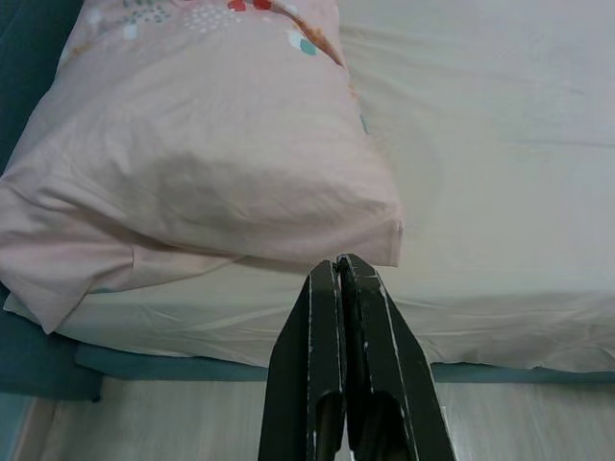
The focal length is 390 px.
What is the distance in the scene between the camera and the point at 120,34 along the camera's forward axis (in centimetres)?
39.2

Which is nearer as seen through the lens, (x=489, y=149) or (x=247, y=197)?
(x=247, y=197)

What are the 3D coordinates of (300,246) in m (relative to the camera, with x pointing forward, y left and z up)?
(0.357, 0.009, -0.017)

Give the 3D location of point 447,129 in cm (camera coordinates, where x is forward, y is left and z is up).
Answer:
(48.2, -17.1, 12.4)

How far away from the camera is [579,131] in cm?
49.1

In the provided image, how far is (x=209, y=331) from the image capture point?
42.9cm

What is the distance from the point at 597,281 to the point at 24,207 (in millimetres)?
544

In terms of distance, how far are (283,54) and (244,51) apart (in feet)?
0.129

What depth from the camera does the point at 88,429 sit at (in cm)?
71.8

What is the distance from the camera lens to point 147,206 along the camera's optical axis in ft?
1.077

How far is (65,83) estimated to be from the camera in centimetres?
36.9

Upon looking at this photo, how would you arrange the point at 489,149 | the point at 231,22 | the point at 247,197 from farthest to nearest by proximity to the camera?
the point at 489,149 > the point at 231,22 > the point at 247,197

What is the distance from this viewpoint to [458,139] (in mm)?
474

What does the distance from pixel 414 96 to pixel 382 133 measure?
8.3 centimetres

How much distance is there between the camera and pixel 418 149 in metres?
0.465

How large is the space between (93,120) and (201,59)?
0.113 meters

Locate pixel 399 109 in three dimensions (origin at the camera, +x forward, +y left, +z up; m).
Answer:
(0.495, -0.114, 0.152)

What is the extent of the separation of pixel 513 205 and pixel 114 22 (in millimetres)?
477

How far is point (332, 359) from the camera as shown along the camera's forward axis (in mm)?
69

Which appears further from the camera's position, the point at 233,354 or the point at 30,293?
the point at 233,354

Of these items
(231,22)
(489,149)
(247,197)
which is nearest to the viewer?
(247,197)

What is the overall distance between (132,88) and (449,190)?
34.0cm

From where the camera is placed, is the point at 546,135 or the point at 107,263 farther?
the point at 546,135
